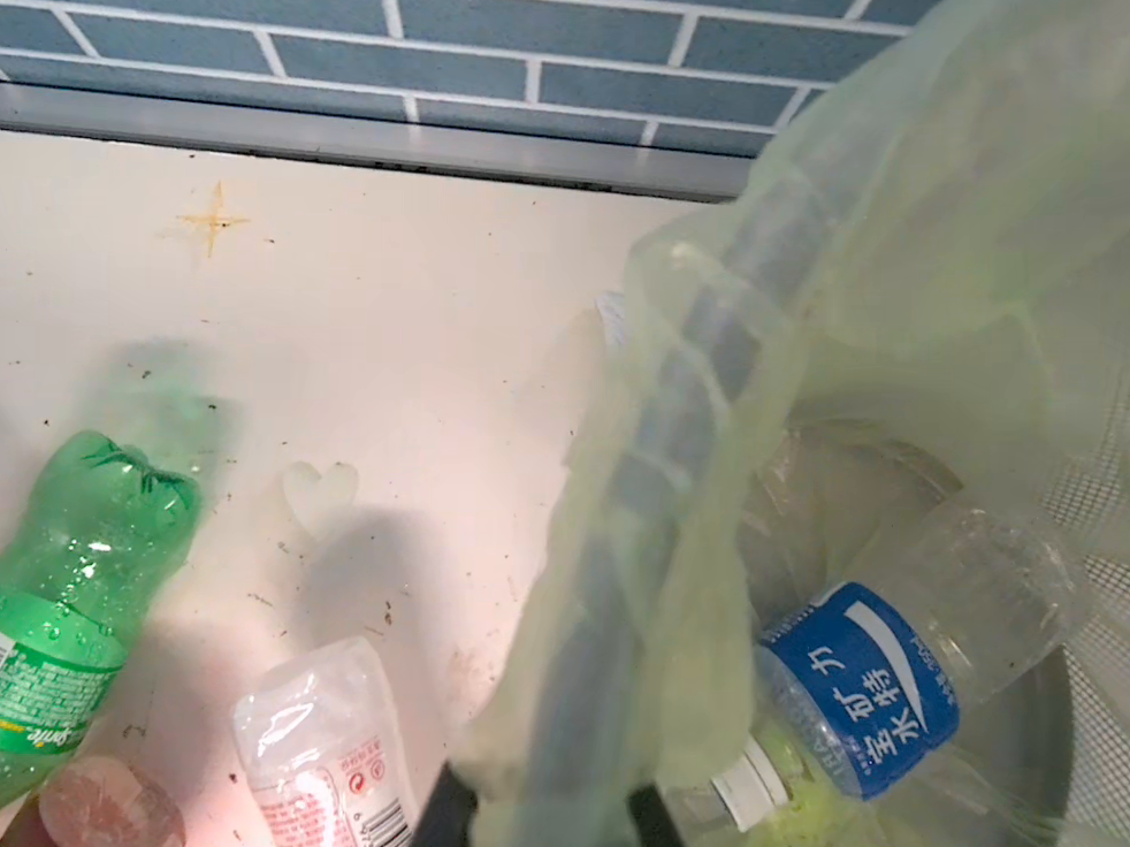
The width across the blue label at [847, 645] works out to 36 mm.
The green bottle appears at a camera distance of 271 mm.
The blue label at [847, 645] appears at a camera distance of 229 mm.
